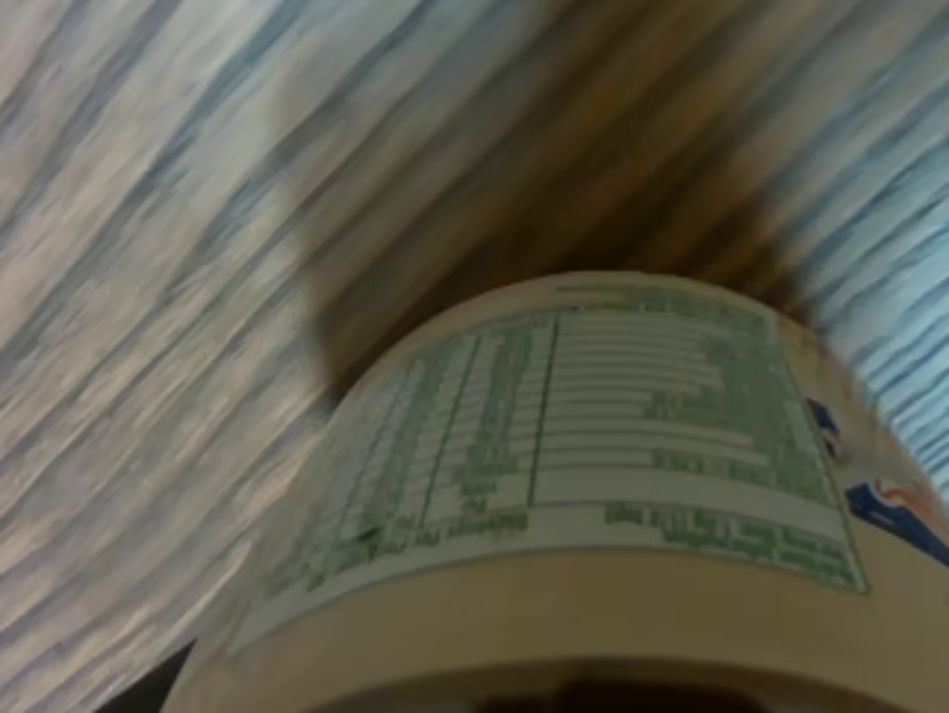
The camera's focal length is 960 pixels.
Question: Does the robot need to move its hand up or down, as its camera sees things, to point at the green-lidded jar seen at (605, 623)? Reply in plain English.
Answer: Up, as the camera sees it.

